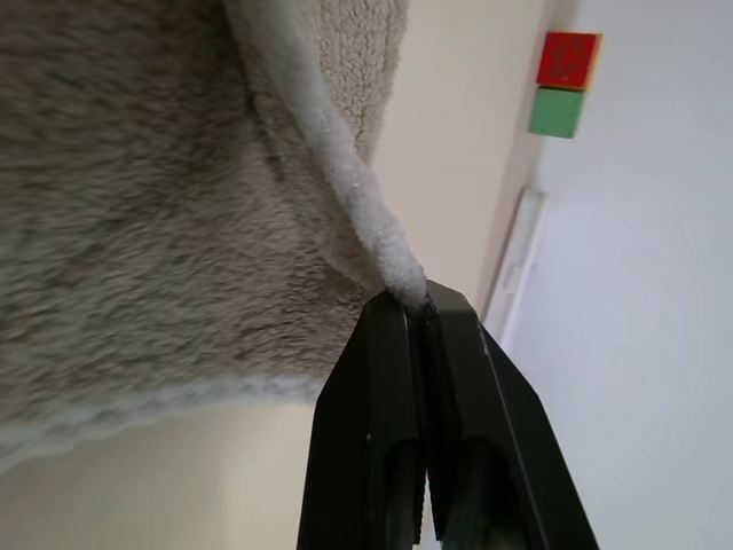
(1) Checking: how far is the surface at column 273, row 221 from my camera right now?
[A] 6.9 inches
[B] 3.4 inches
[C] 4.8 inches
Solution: B
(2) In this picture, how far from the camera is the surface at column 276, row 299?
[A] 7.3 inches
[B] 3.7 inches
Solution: B
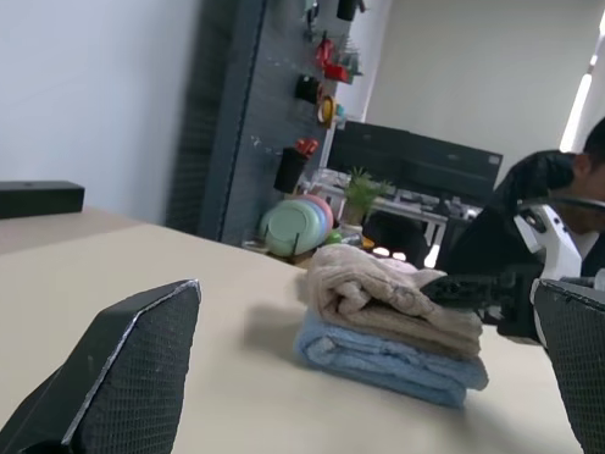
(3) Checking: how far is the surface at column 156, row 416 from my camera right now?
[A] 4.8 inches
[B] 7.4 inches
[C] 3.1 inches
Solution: C
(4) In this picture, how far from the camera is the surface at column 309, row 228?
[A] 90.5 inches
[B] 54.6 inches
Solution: B
